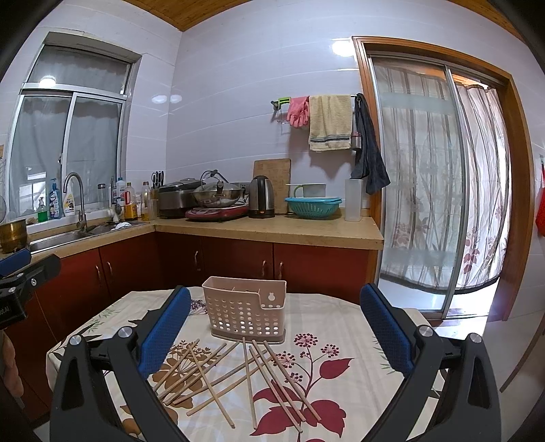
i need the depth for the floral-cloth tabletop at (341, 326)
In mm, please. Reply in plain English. The floral-cloth tabletop at (341, 326) has a depth from the camera of 482 millimetres.
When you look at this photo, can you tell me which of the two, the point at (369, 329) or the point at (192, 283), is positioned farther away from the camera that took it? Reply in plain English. Comparing the point at (369, 329) with the point at (192, 283), the object at greater depth is the point at (192, 283).
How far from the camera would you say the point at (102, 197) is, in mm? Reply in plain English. The point at (102, 197) has a depth from the camera of 1157 millimetres.
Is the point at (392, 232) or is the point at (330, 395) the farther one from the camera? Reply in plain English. Ranking the point at (392, 232) and the point at (330, 395) by depth, the farther comes out as the point at (392, 232).
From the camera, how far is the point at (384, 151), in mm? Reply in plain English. The point at (384, 151) is at a depth of 1127 millimetres.
